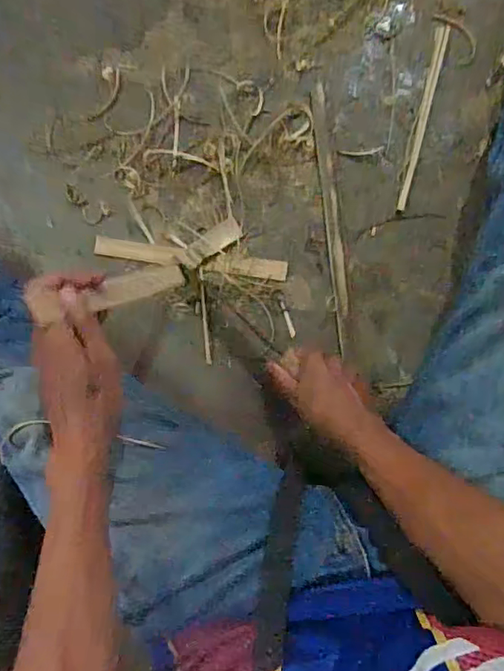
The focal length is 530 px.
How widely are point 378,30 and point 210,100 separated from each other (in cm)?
21.8

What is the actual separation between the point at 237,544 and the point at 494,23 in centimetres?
66.8

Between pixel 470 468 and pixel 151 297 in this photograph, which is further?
pixel 151 297

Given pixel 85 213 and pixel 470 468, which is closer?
pixel 470 468

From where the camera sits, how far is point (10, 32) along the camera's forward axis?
2.370 feet

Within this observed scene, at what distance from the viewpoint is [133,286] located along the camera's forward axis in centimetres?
66.7

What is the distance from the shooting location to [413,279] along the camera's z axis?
65.8 cm

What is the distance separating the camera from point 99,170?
0.699 metres

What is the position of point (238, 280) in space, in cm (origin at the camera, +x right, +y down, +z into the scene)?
(-1.6, -6.4, 66.9)

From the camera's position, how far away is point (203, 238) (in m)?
0.677

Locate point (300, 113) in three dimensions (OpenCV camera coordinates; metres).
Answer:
(0.060, -0.264, 0.681)

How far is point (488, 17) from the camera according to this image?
67.8 centimetres

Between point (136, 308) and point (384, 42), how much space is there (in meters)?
0.436

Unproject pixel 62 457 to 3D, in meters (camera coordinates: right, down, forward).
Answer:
(-0.147, 0.097, 0.409)

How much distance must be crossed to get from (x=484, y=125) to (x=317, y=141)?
0.654 feet

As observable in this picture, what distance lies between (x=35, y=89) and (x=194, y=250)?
28.2 centimetres

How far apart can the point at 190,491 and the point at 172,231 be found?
0.346 meters

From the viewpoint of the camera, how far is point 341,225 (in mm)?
665

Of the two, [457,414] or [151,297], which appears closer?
[457,414]

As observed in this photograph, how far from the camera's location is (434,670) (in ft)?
0.846

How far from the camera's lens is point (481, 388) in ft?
1.529
